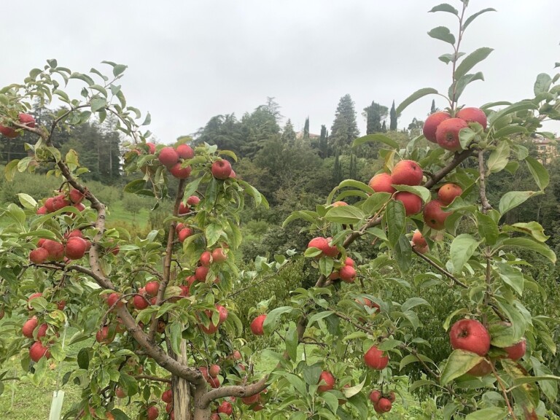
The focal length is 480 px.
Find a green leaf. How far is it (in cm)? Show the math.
Pixel: (531, 246)
Opposite edges: (505, 239), (555, 255)
Size in the image = √((555 − 505)² + (255 − 239)²) = 52 px
Real size ≈ 9.1 cm
Distance = focal length × real size / size in the image = 480 × 9.1 / 52 = 84.0 cm
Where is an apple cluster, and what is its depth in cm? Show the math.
Pixel: (481, 344)
Opposite edges: (449, 330), (518, 359)
Size in the image = √((518 − 449)² + (359 − 330)²) = 75 px
Real size ≈ 13.1 cm
Distance = focal length × real size / size in the image = 480 × 13.1 / 75 = 83.8 cm
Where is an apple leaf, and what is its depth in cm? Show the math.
Pixel: (459, 364)
Opposite edges: (441, 378), (475, 353)
Size in the image = √((475 − 441)² + (378 − 353)²) = 42 px
Real size ≈ 7.1 cm
Distance = focal length × real size / size in the image = 480 × 7.1 / 42 = 81.1 cm
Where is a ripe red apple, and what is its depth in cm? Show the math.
Pixel: (469, 336)
Opposite edges: (450, 328), (489, 345)
Size in the image = √((489 − 450)² + (345 − 328)²) = 43 px
Real size ≈ 7.5 cm
Distance = focal length × real size / size in the image = 480 × 7.5 / 43 = 83.7 cm
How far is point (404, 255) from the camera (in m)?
1.008
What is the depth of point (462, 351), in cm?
82.4
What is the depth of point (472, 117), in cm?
94.7
